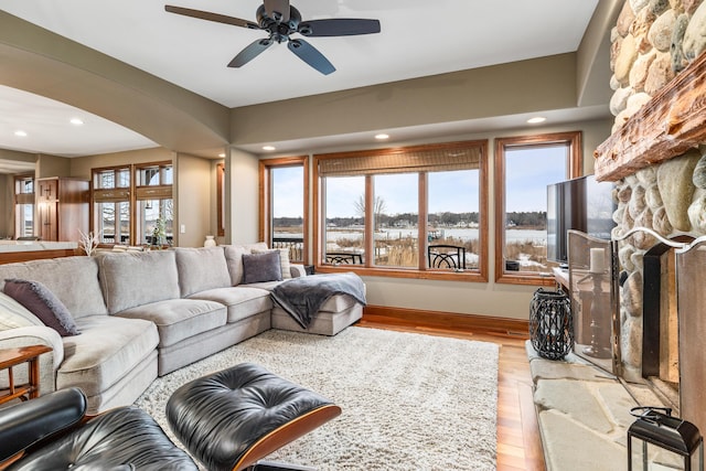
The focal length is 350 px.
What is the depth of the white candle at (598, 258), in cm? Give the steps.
Opposite edges: (597, 247), (597, 272)
Real span: about 14.5 cm
Span in pixels = 272 - 247 = 25 px
Distance from the camera = focal length * real span / span in pixels = 350 * 14.5 / 25 = 203.0 cm
